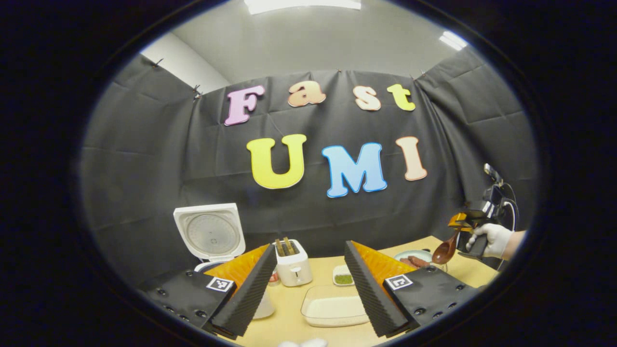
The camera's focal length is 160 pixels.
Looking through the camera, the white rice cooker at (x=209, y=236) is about 18 inches away.
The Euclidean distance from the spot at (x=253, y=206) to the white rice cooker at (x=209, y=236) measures 15 inches.
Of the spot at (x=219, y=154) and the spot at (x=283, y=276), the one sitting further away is the spot at (x=219, y=154).
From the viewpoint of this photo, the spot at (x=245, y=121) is 36 inches away.
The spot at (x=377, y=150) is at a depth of 33 inches.
